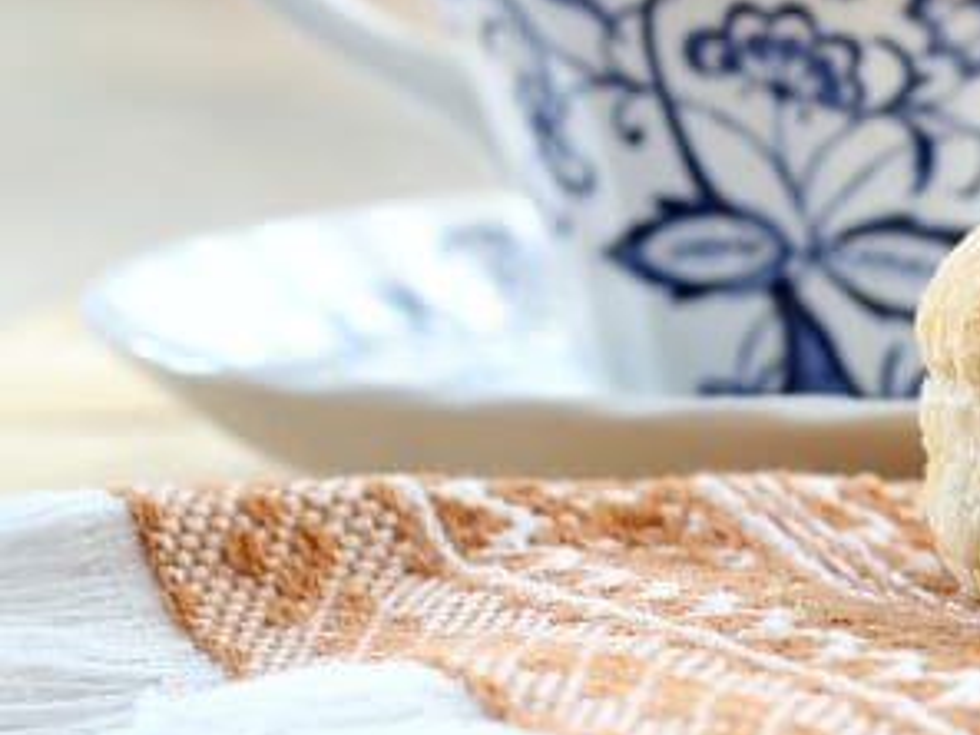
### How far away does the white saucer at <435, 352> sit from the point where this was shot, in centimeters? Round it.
about 56 cm

